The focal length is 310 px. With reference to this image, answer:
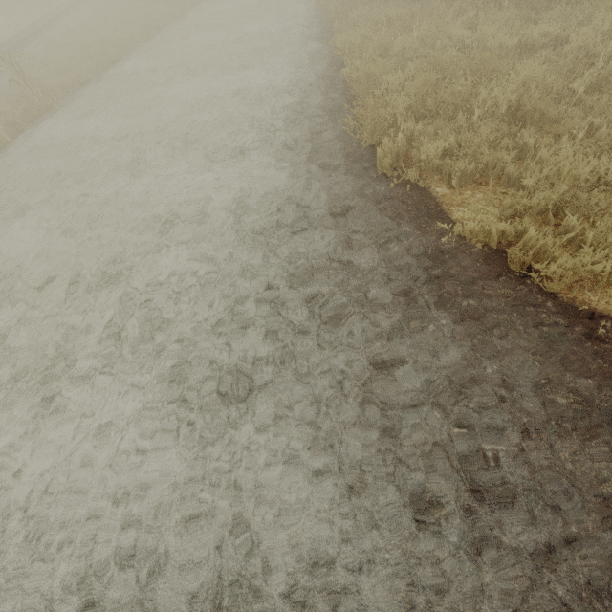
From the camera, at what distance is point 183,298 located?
4398 millimetres

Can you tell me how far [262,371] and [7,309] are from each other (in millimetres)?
4909

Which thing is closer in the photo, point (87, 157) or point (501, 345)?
point (501, 345)

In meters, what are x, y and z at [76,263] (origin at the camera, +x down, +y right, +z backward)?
(-0.76, -4.10, -5.48)

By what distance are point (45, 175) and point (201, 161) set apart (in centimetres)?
467

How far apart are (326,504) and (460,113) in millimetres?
5552

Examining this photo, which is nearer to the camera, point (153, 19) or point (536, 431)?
point (536, 431)

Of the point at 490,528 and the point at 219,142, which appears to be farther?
the point at 219,142

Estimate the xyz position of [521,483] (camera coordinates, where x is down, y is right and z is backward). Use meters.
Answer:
(1.40, 1.71, -2.42)

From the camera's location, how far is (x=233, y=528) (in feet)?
8.83

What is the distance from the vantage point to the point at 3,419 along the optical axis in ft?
12.8

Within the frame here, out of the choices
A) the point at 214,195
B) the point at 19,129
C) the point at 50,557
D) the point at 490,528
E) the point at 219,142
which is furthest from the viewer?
the point at 19,129

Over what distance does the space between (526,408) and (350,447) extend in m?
1.58

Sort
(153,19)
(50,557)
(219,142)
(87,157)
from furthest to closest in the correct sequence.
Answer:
(153,19), (87,157), (219,142), (50,557)

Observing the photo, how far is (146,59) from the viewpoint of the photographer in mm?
12266

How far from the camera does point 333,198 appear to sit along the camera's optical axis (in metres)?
4.87

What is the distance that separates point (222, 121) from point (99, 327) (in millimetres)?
5831

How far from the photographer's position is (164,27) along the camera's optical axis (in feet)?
48.4

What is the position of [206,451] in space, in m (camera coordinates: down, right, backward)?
(1.49, -1.02, -3.12)

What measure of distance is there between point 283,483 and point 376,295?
2.22 metres

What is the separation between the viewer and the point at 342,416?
9.86 ft

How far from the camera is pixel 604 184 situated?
146 inches

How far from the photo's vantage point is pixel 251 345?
3.70 metres
